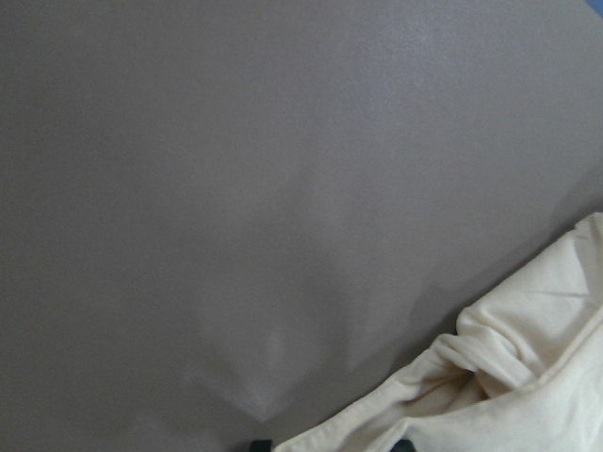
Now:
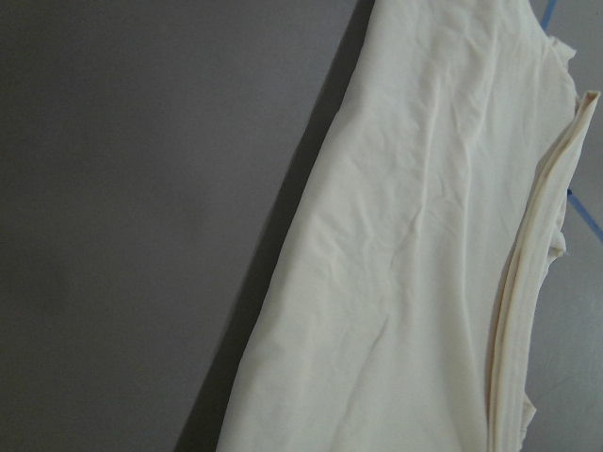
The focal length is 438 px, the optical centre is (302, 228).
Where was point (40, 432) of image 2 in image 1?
out of view
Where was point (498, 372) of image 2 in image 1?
out of view
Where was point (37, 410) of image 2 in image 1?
out of view
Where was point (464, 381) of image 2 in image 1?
out of view
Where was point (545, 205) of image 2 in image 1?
out of view
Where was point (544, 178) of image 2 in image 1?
out of view
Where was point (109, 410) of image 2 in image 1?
out of view
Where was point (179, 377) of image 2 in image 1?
out of view
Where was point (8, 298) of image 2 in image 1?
out of view
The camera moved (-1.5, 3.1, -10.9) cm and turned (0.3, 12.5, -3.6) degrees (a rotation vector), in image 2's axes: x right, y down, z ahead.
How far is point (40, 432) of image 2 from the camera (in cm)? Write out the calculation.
Same point in image 1: out of view, so can't triangulate
Estimated depth ~ 20.1 cm
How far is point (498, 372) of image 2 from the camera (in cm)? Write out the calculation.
Same point in image 1: out of view, so can't triangulate
Estimated depth ~ 38.1 cm
